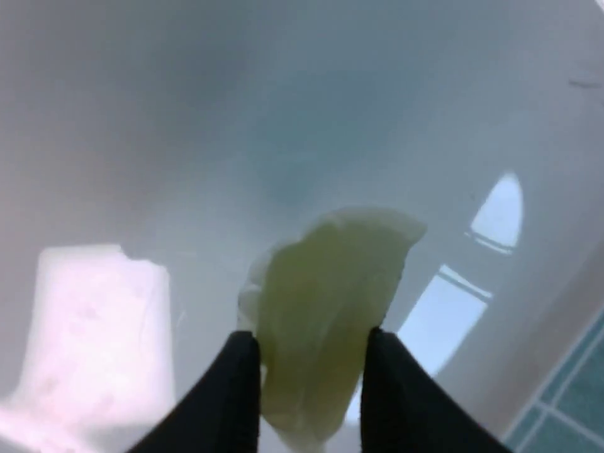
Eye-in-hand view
Please tell me the depth of the surface at [568, 17] as seen from the camera.

0.171 m

Find the depth of the surface at [127, 192].

0.151 m

Determine whether the surface at [53, 387] or the surface at [455, 328] is closer to the camera.

The surface at [53, 387]

How far from the camera would you say the surface at [540, 175] is?

0.181 m

Give me the depth of the surface at [472, 182].

0.176 m

Guess how far the surface at [576, 172] is from the lens.

0.185 m

